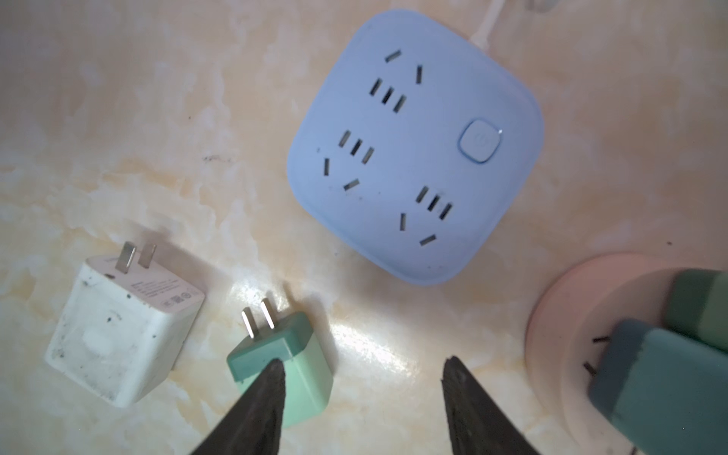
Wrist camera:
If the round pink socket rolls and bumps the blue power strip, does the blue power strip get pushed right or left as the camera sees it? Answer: left
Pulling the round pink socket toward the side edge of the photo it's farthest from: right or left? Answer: left
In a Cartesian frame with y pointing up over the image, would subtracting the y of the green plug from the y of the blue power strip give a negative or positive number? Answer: positive
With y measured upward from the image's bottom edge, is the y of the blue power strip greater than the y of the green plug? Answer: yes
